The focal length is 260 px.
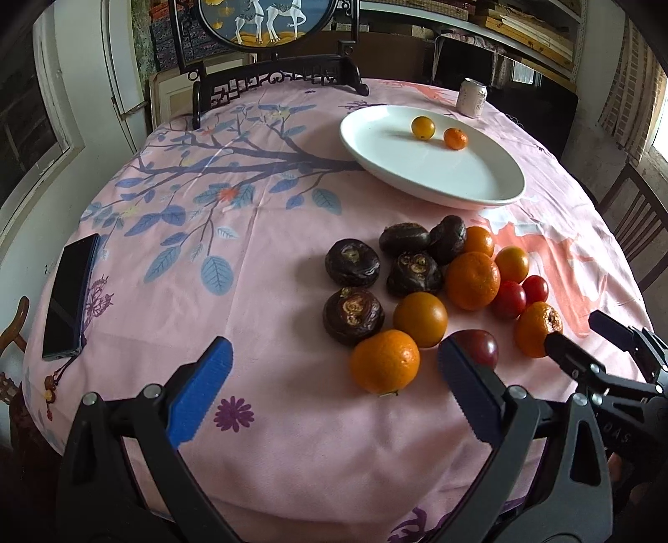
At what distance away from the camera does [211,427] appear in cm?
12.6

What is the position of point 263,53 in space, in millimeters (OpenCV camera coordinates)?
(-151, -450, 391)

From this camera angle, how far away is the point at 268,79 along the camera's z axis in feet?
1.478

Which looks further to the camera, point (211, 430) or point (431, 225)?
point (431, 225)

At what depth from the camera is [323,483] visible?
0.353 ft

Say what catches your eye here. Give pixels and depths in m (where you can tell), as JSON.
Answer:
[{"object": "dark phone", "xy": [71, 295]}, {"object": "drink can", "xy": [471, 98], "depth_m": 0.428}, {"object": "dark red plum", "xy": [479, 346], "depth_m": 0.134}, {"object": "dark stand", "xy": [266, 24]}, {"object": "white oval plate", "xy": [479, 184], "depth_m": 0.281}]

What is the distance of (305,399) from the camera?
0.144 meters

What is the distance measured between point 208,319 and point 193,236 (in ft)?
0.313

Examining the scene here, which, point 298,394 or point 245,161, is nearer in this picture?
point 298,394

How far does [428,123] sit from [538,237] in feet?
0.718

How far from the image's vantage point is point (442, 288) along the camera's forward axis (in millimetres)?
192

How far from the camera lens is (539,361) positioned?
0.151 metres

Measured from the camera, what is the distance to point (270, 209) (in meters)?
0.247

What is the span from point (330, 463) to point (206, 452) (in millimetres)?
77

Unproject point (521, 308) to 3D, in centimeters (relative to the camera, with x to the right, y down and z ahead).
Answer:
(14.8, 3.5, 16.2)

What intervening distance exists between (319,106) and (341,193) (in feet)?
0.901

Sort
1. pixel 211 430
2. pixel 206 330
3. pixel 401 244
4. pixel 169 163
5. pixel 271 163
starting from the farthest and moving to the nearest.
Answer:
pixel 169 163, pixel 271 163, pixel 401 244, pixel 206 330, pixel 211 430

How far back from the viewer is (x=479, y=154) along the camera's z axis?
325mm
